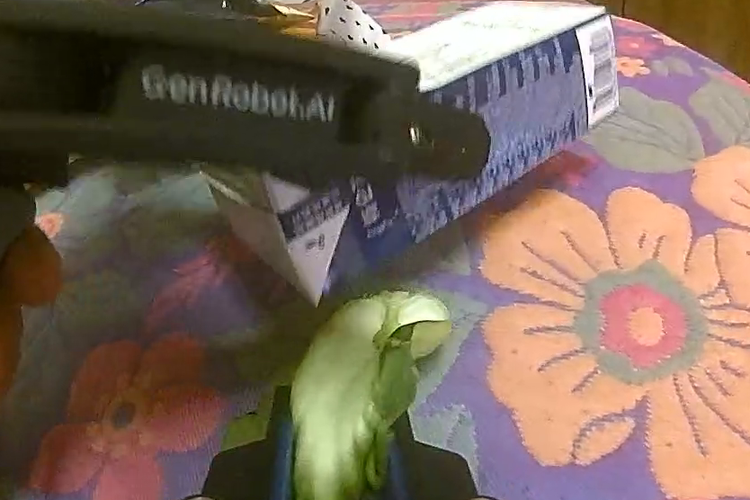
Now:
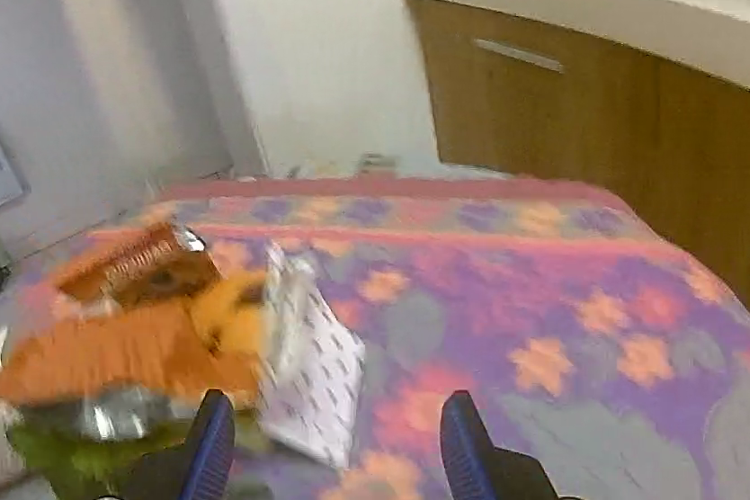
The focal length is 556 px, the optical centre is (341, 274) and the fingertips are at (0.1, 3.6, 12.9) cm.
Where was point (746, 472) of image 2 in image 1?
[732, 122]
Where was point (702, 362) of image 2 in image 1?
[678, 71]
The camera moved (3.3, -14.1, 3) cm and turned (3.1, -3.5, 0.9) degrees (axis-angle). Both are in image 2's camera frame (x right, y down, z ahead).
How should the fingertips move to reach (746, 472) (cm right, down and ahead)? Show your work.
In image 1: (732, 122)
Lens distortion: too large to triangulate
Estimated depth: about 16.6 cm
Right of the camera: about 16.1 cm
Down from the camera: about 7.8 cm
From the fingertips = (right, down, depth) - fingertips = (16.1, 7.8, 16.6) - (0.1, 3.6, 12.9) = (16.0, 4.2, 3.7) cm
Would closing now pinch that exact spot? no
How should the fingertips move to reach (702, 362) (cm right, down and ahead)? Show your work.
In image 1: (678, 71)
Lens distortion: too large to triangulate
Estimated depth: about 21.2 cm
Right of the camera: about 16.5 cm
Down from the camera: about 4.0 cm
From the fingertips = (right, down, depth) - fingertips = (16.5, 4.0, 21.2) - (0.1, 3.6, 12.9) = (16.4, 0.4, 8.3) cm
Would closing now pinch that exact spot? no
